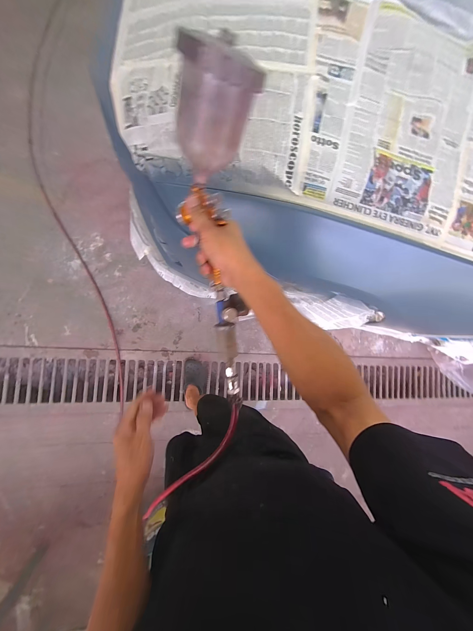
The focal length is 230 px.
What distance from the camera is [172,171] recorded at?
64.2cm

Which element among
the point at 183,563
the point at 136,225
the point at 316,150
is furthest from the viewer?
the point at 136,225

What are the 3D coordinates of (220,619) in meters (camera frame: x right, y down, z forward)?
(-0.020, 0.380, 0.281)

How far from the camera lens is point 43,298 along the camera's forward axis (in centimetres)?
121.2

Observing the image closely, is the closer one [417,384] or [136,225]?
[136,225]

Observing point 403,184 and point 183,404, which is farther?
point 183,404

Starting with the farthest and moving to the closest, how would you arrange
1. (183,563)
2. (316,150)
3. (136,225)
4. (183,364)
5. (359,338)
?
(359,338) > (183,364) > (136,225) > (316,150) > (183,563)

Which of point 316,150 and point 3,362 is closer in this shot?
point 316,150

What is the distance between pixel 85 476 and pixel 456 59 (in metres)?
2.25

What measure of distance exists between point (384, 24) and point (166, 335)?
1391mm

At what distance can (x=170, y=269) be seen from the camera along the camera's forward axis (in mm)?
1174

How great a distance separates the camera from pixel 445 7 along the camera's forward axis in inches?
23.84

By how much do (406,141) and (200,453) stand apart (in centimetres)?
100.1

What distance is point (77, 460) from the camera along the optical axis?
4.046 feet

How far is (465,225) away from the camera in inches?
23.16

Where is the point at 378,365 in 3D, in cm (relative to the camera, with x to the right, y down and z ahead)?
(98.9, 34.8, 156.3)

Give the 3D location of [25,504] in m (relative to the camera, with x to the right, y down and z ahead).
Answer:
(-1.092, 0.974, 1.163)

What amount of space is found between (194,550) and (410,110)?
1.04 metres

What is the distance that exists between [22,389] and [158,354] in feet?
2.31

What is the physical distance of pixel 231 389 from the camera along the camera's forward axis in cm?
39.9

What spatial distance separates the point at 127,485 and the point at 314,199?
0.70 meters

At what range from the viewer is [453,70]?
0.62 meters

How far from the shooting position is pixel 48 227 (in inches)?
48.60
